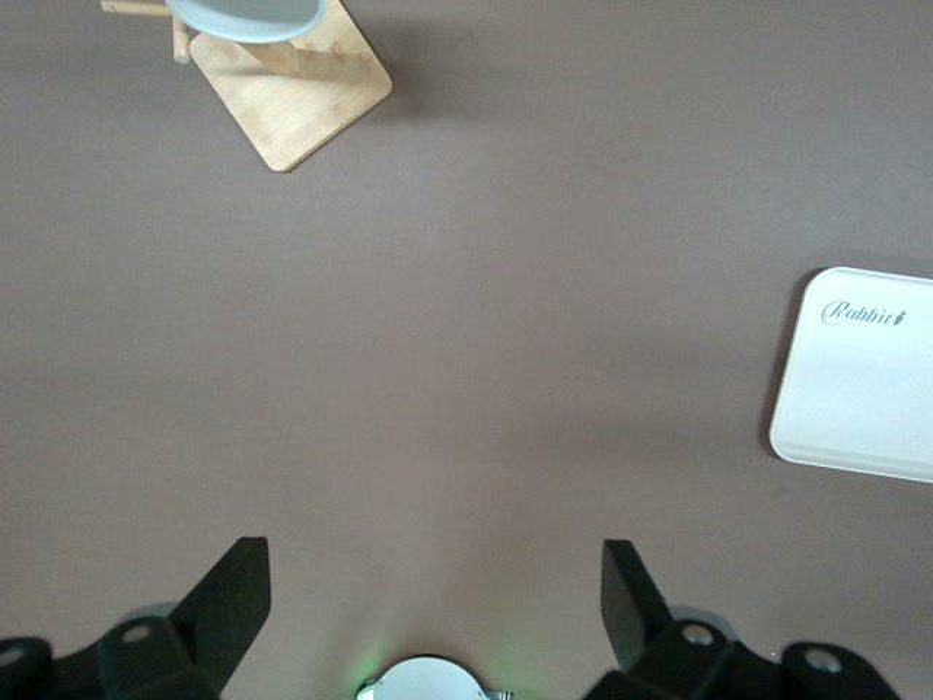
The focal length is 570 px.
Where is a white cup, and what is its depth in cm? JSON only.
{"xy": [283, 25], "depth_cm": 38.5}
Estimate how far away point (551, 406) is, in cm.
64.8
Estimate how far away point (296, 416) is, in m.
0.665
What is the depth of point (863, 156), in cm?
58.5
